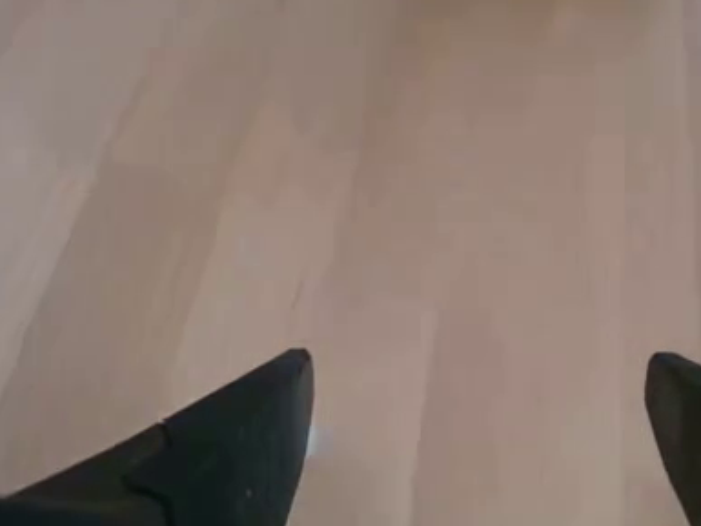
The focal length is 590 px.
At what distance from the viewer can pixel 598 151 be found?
1.001 ft

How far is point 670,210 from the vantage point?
0.303m

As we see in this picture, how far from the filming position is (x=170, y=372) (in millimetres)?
210

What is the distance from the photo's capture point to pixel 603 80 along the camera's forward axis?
12.89 inches

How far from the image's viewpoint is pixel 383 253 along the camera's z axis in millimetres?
249

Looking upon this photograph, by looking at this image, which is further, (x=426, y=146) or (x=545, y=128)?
(x=545, y=128)

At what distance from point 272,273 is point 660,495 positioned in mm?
190

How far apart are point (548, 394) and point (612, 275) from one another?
0.074 metres

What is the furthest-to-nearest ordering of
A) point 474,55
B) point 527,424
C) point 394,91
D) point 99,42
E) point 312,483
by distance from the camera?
1. point 474,55
2. point 394,91
3. point 99,42
4. point 527,424
5. point 312,483

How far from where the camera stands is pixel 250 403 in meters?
0.082

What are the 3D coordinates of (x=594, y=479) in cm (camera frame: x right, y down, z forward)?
(10.2, 9.1, 23.2)

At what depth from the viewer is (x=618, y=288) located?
0.273 metres

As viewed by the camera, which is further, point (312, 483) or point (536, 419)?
point (536, 419)

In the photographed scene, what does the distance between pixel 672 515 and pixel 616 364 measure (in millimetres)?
68

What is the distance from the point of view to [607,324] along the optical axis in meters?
0.263

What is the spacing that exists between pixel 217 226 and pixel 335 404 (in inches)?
3.24

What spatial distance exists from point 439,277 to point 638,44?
222 mm

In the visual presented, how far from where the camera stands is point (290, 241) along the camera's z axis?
0.789 ft

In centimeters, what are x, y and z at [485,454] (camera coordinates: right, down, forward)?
(5.3, 7.5, 22.5)

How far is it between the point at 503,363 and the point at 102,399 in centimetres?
15.1

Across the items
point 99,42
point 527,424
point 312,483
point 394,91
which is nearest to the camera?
point 312,483

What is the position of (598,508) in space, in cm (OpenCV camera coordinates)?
(10.2, 10.1, 22.7)

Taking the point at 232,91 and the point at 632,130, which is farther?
the point at 632,130
